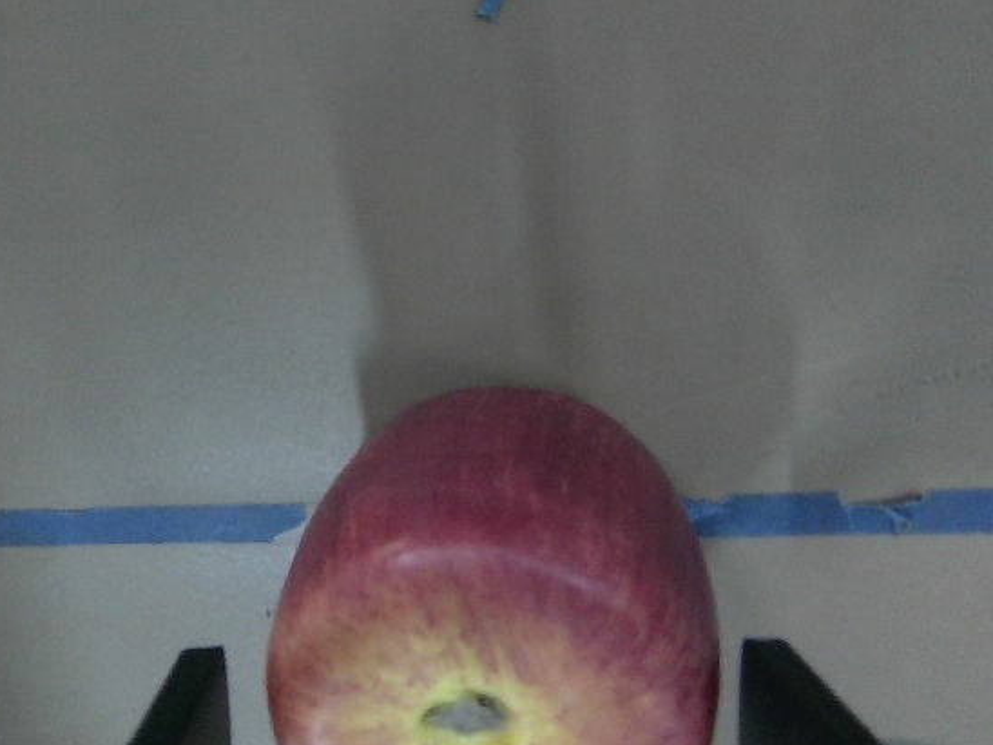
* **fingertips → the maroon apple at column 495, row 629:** 5 centimeters
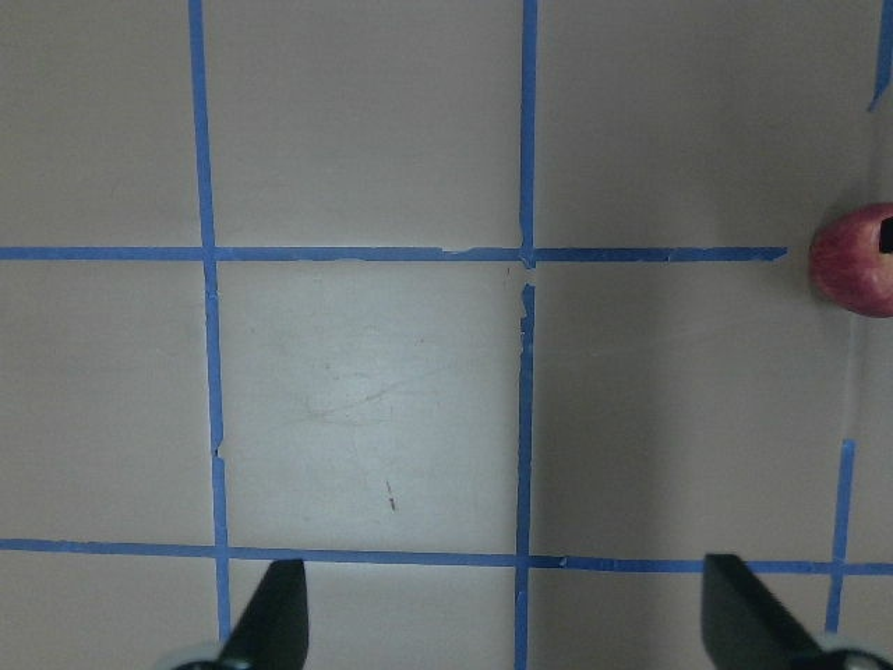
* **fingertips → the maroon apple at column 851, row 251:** 38 centimeters
